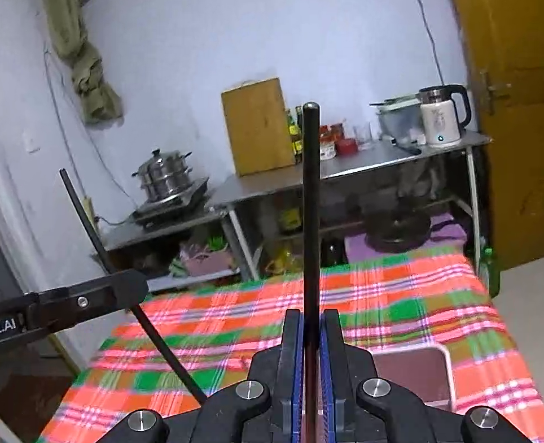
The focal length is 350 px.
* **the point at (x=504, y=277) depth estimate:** 1.41 metres
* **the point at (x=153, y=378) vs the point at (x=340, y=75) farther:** the point at (x=340, y=75)
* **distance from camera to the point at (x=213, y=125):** 1.72 metres
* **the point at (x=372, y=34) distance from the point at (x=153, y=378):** 1.65 metres
